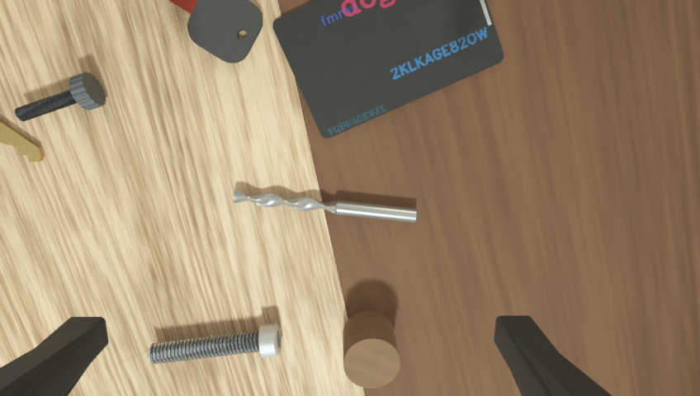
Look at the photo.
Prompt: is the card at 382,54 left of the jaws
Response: no

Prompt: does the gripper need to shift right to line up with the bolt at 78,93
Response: no

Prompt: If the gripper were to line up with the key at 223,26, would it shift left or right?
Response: left

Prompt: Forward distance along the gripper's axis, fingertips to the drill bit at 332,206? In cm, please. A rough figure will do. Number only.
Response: 10

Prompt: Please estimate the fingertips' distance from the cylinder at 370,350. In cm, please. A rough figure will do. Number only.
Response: 10

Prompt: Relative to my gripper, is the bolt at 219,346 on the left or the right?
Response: left

